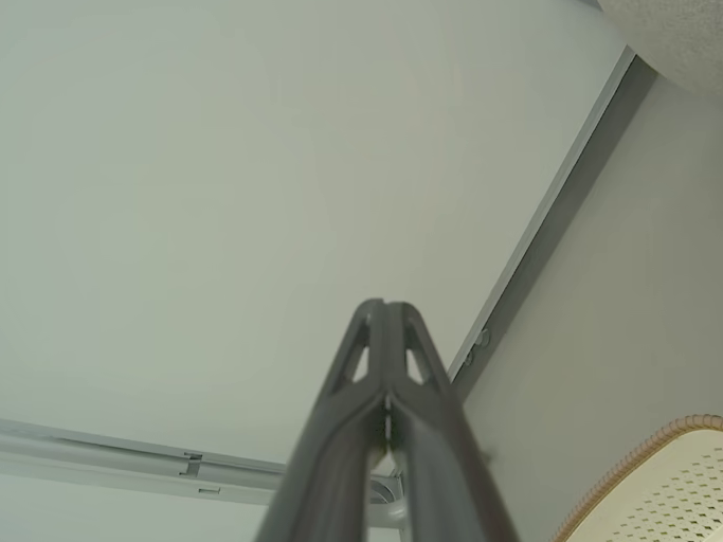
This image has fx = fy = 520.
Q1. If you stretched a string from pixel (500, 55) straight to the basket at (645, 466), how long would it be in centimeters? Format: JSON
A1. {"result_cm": 52.4}

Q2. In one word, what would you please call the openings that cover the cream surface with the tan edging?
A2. Holes

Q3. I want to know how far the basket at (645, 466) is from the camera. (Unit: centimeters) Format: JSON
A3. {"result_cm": 43.0}

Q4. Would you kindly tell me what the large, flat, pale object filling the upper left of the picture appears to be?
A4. It appears to be a whiteboard or a similar smooth white panel with a metal frame.

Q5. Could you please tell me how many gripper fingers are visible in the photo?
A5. There are two gripper fingers visible.

